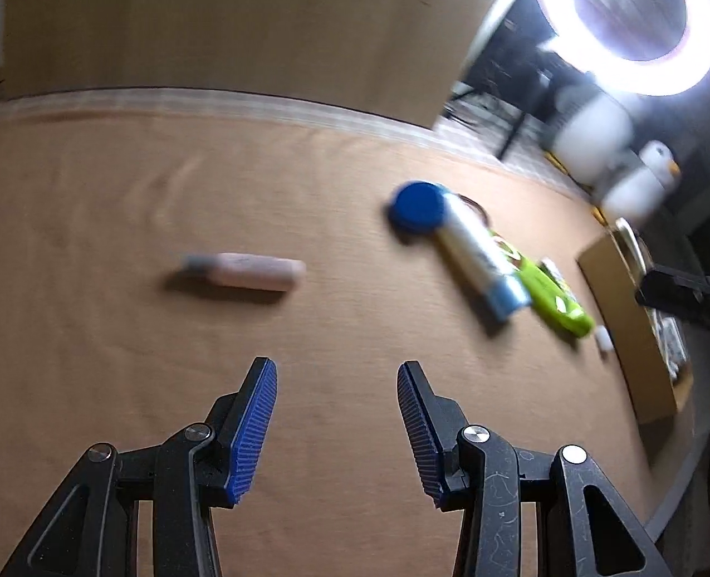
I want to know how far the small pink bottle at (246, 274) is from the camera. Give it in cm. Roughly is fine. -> Roughly 20 centimeters from the viewpoint.
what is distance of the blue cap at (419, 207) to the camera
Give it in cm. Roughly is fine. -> Estimated at 28 centimeters.
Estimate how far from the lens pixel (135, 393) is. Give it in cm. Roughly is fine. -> Pixel (135, 393) sits about 15 centimeters away.
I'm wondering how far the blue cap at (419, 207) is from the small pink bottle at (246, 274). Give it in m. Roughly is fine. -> I get 0.16 meters.
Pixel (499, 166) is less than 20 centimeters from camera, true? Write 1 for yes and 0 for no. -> 0
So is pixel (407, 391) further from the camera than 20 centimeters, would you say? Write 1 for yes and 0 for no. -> 0
